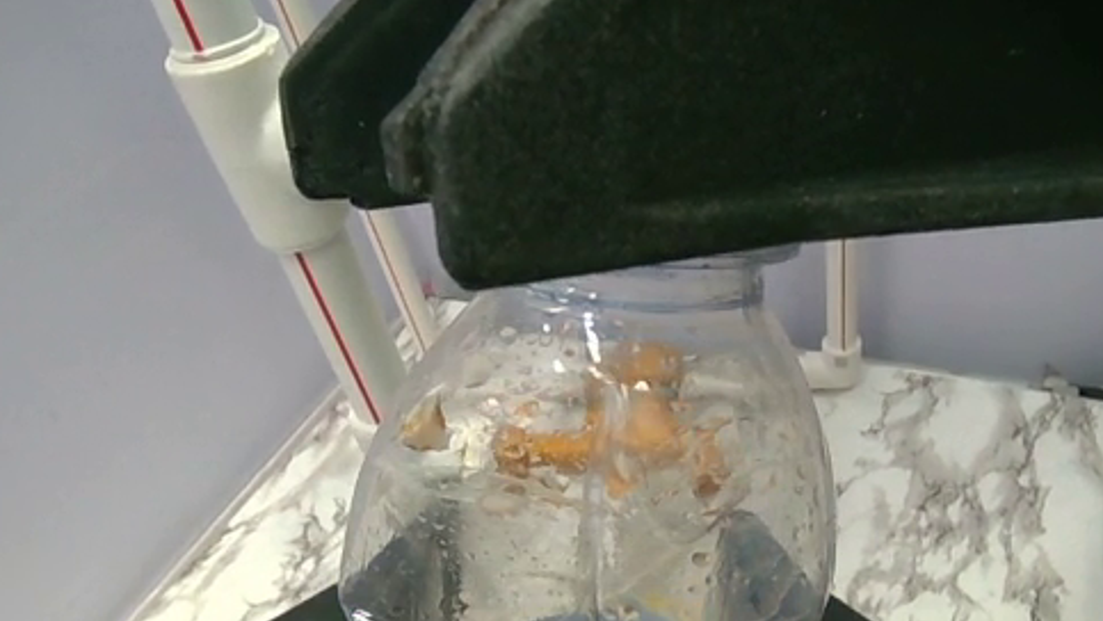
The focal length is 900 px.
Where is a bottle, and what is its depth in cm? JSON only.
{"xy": [590, 537], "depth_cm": 8.0}
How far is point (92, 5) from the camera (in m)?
0.635
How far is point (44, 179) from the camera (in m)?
0.625
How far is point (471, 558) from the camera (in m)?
0.084
